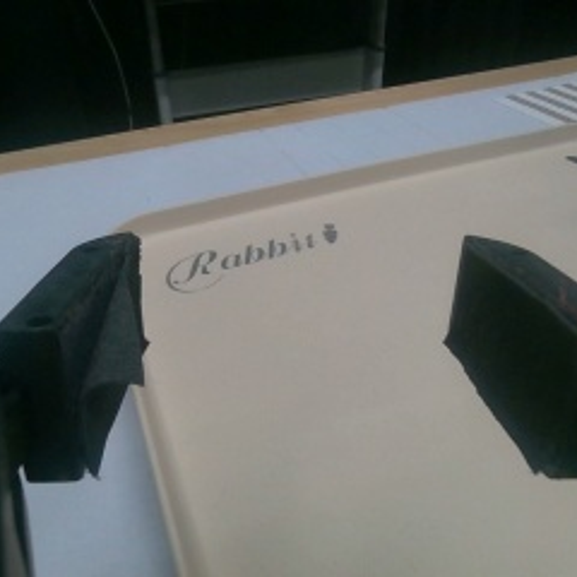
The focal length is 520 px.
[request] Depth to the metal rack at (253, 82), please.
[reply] I'd say 170.3cm.
